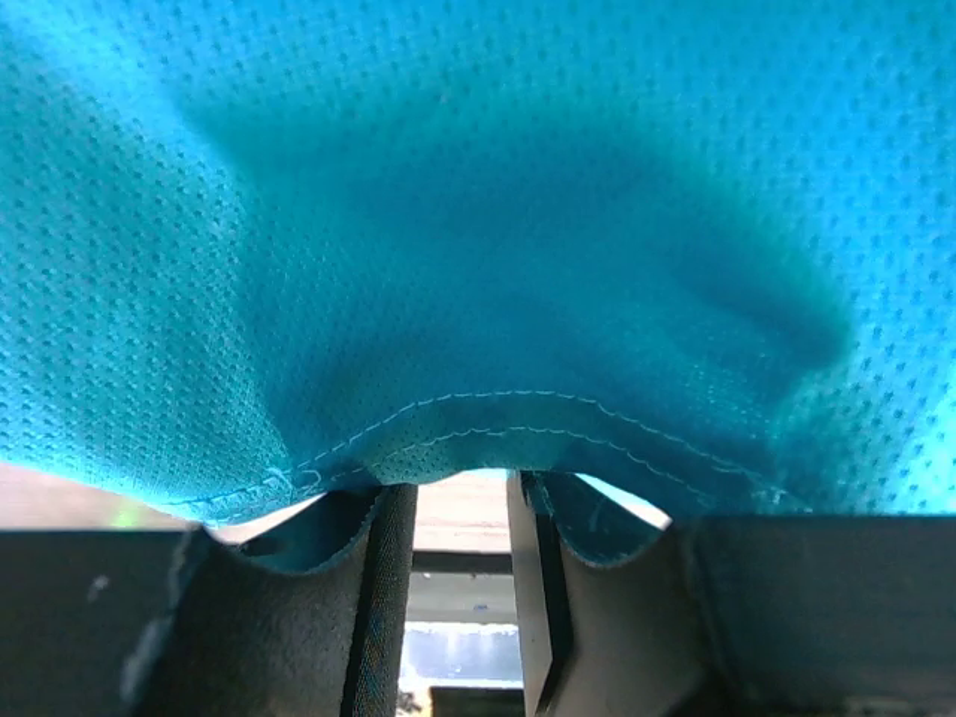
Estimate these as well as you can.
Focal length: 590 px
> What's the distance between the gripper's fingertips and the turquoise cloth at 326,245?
0.082 m
